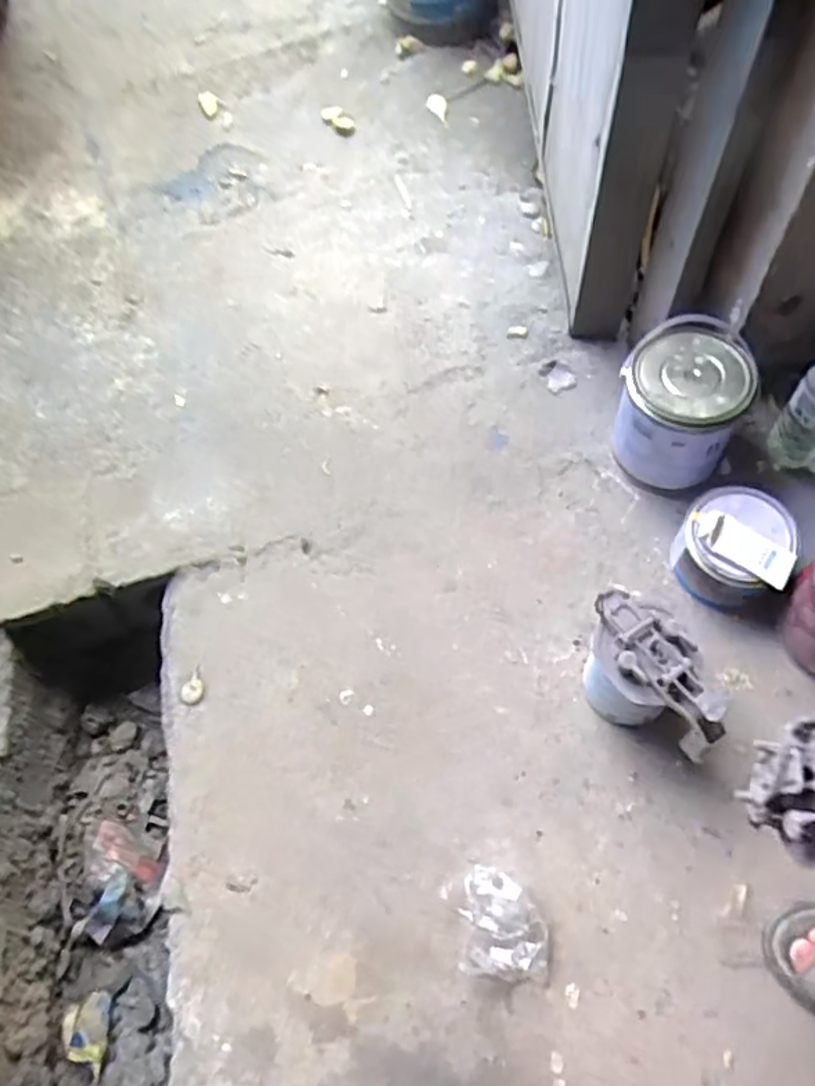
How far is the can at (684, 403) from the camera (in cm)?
106.9
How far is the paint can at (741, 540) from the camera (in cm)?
100.6
